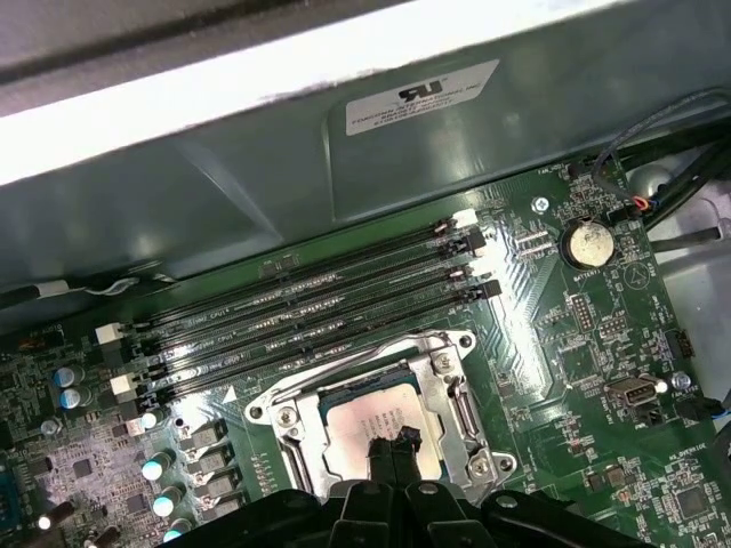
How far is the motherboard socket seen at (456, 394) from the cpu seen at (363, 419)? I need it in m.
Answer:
Somewhere around 0.041 metres.
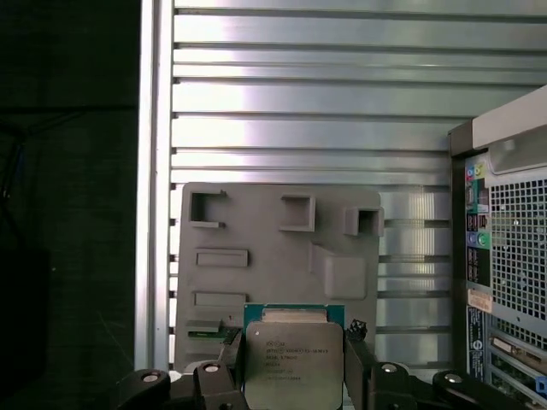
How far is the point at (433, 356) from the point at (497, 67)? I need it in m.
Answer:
Somewhere around 0.337 metres.
